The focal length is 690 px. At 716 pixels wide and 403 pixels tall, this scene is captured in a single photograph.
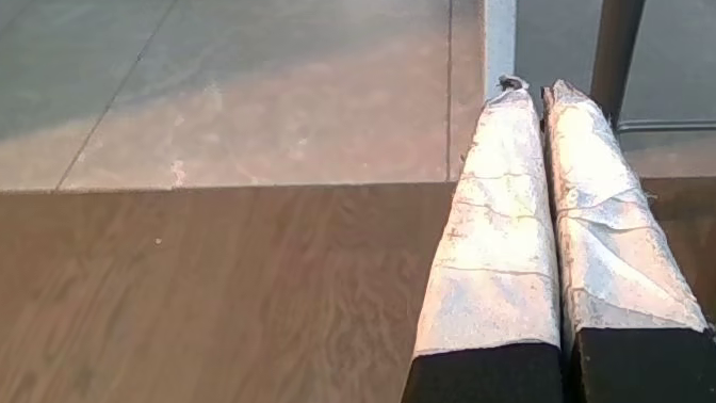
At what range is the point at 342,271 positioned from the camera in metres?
0.976

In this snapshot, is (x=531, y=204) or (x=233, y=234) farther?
(x=233, y=234)

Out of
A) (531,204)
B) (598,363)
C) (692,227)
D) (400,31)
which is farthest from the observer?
(400,31)

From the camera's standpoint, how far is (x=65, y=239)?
1.077 metres

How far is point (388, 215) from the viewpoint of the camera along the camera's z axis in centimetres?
103.7

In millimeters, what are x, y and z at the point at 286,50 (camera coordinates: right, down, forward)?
(-135, -297, 1374)

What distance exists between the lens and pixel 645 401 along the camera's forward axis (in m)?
0.071

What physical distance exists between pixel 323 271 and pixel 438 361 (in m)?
0.905

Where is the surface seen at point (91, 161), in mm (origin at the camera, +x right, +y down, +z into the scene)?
(-420, -68, 1190)

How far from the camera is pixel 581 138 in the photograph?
4.15 inches

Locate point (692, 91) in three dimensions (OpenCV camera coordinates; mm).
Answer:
(601, -197, 1152)

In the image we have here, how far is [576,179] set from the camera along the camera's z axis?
9.9 cm

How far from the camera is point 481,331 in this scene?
0.082 m

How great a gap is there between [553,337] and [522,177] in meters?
0.031

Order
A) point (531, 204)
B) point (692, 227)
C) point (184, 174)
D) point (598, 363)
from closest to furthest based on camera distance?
point (598, 363)
point (531, 204)
point (692, 227)
point (184, 174)

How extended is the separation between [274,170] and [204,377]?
0.359 meters

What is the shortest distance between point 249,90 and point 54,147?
12.82 inches

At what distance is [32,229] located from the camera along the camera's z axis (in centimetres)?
109.9

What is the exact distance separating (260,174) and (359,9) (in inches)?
20.33

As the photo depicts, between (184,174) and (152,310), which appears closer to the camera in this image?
(152,310)

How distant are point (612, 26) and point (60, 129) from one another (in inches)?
36.92

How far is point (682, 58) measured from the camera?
1.219m

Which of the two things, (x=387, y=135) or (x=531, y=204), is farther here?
(x=387, y=135)
